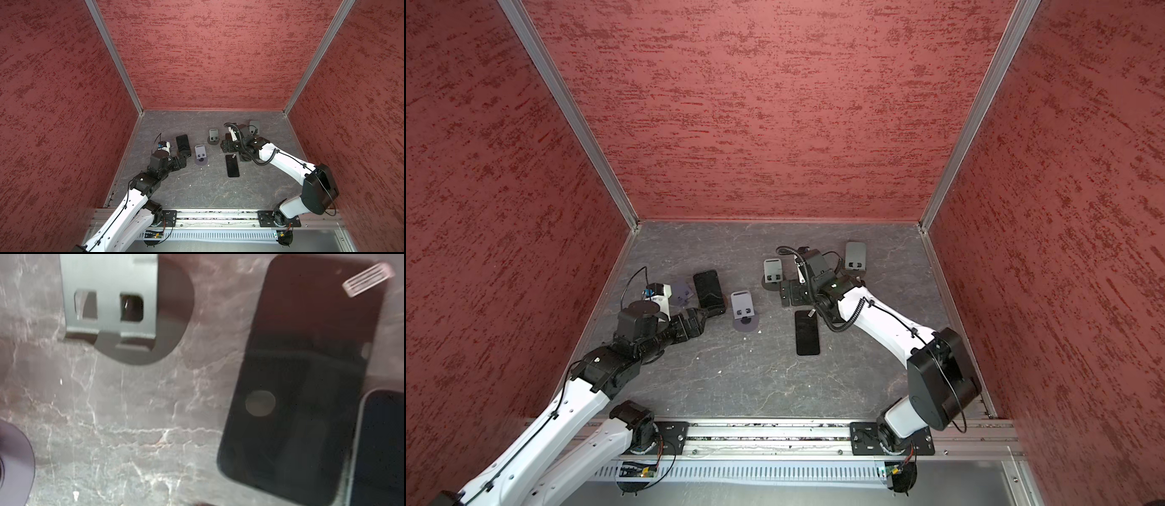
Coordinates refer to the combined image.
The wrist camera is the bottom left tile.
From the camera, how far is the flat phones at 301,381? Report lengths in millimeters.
233 millimeters
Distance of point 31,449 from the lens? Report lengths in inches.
9.4 inches
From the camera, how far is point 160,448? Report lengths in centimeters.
23.6 centimeters
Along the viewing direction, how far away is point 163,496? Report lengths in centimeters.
22.9 centimeters
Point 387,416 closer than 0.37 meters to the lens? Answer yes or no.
yes
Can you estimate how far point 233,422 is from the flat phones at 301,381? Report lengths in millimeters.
48 millimeters
